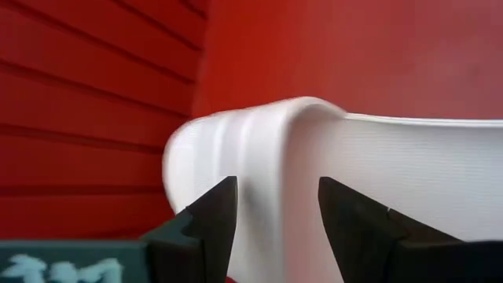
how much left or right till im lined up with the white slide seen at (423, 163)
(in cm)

right 7.7

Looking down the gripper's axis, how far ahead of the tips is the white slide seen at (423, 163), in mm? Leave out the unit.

21

